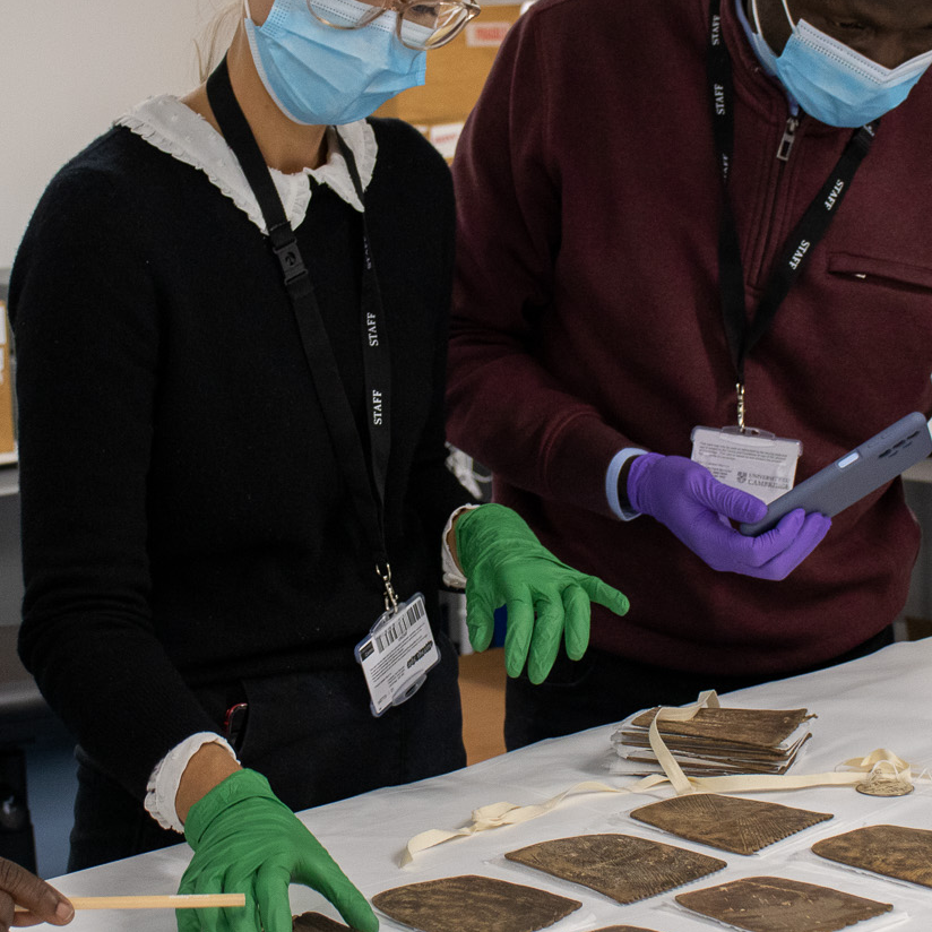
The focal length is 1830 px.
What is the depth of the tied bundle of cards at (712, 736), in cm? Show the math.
Edges: (612, 737), (810, 737)
True span ≈ 18.4 cm
Span in the image = 810 − 612 = 198 px
Distance from the camera = focal length × true span / span in the image = 1830 × 18.4 / 198 = 170.1 cm
